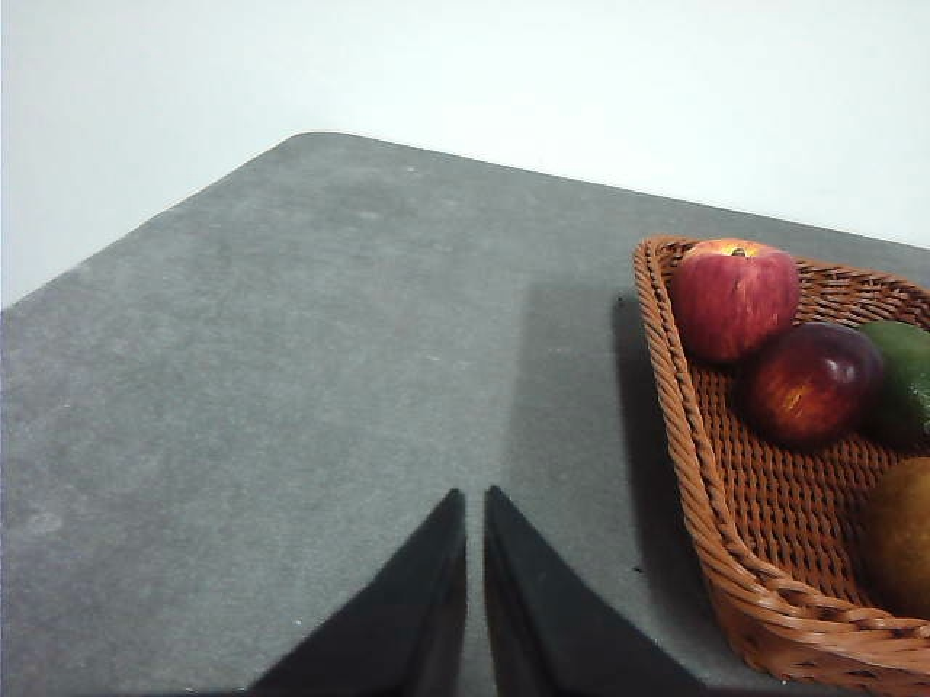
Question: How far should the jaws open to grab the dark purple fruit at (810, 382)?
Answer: 6.8 centimetres.

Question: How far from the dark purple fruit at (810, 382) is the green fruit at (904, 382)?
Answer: 5.9 centimetres.

